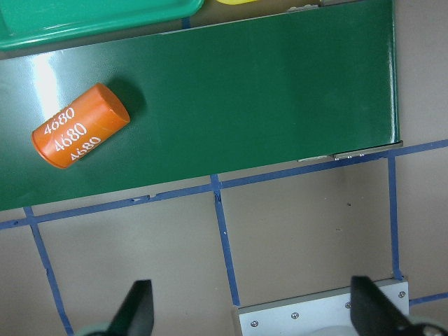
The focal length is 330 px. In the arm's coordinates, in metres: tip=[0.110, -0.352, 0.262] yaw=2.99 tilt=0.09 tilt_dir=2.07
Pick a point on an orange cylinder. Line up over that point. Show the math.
Orange cylinder: at (81, 126)
Spot straight below the gripper: (224, 176)
Error right in the picture ~ -0.137 m
Error up in the picture ~ 0.072 m
Picture right, in the arm's axes = (cos(yaw), sin(yaw)) = (cos(2.99), sin(2.99)) = (-0.989, 0.151)
Picture up, in the arm's axes = (-sin(yaw), cos(yaw)) = (-0.151, -0.989)
Move = error right * picture right + error up * picture up = -0.137 * (-0.989, 0.151) + 0.072 * (-0.151, -0.989) = (0.125, -0.092) m
Target = tip + move = (0.110, -0.352) + (0.125, -0.092) = (0.235, -0.444) m
Distance to move = sqrt(0.125**2 + (-0.092)**2) = 0.155 m
Lined up to begin with (within 0.02 m)? 0.155 >= 0.02, so no
